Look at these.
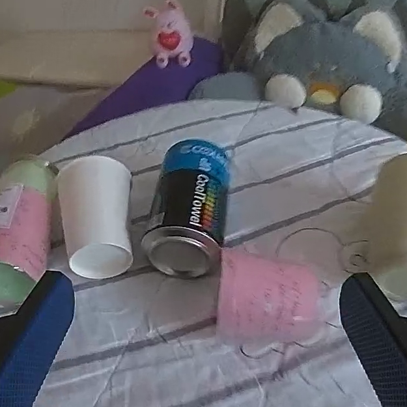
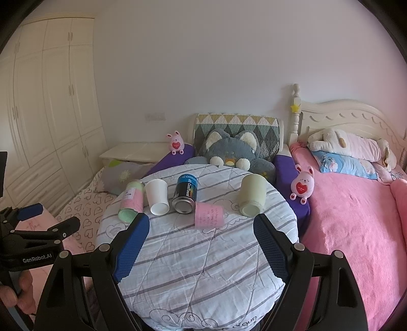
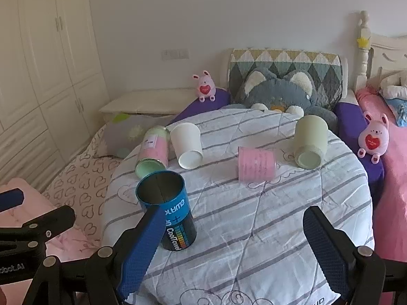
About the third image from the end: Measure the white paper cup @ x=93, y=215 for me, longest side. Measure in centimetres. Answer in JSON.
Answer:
{"answer_cm": 10}
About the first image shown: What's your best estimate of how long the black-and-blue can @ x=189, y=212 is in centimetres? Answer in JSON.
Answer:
{"answer_cm": 12}
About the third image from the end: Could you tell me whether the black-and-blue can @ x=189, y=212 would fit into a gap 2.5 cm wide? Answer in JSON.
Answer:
{"answer": false}
